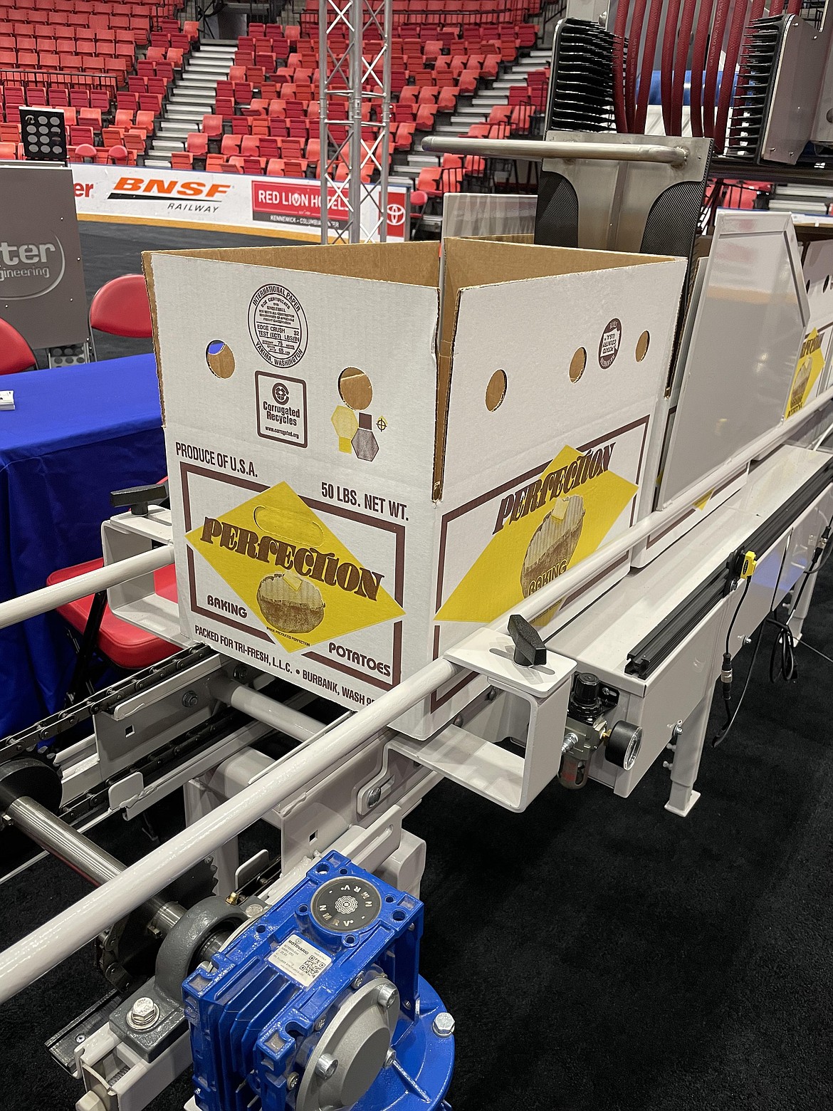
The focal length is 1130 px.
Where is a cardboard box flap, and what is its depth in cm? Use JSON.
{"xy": [333, 260], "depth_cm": 119.3}
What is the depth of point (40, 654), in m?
1.624
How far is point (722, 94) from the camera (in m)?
1.507
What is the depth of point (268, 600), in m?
1.100
